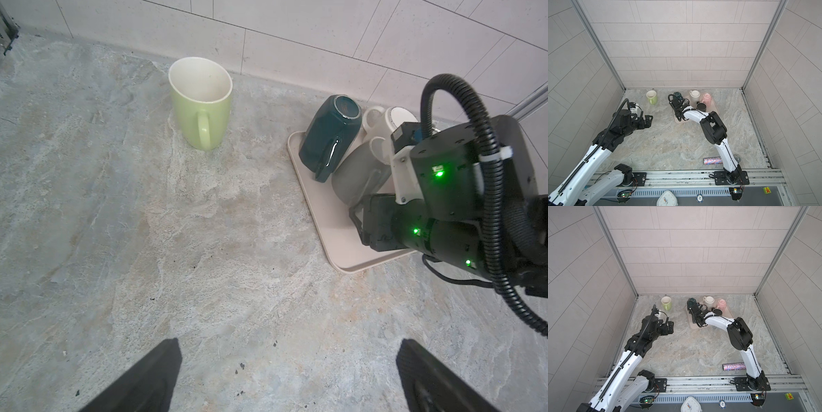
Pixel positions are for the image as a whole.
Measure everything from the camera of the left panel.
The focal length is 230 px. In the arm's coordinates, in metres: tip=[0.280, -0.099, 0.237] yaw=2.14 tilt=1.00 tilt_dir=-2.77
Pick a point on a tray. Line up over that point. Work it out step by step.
Tray: at (327, 229)
Spot straight below the gripper: (235, 347)
Gap right in the picture ≈ 0.134 m
Gap up in the picture ≈ 0.165 m
Picture right, in the arm's axes = (cos(yaw), sin(yaw)) = (cos(2.14), sin(2.14)) = (-0.539, 0.842)
Picture up, in the arm's axes = (-sin(yaw), cos(yaw)) = (-0.842, -0.539)
Move = gap right × picture right + gap up × picture up = 0.134 × (-0.539, 0.842) + 0.165 × (-0.842, -0.539) = (-0.211, 0.024) m
New position = tip + move = (0.280, -0.099) + (-0.211, 0.024) = (0.069, -0.075) m
Distance to move = √((-0.211)² + 0.024²) = 0.212 m
Lined up already (within 0.02 m)? 0.212 ≥ 0.02, so no
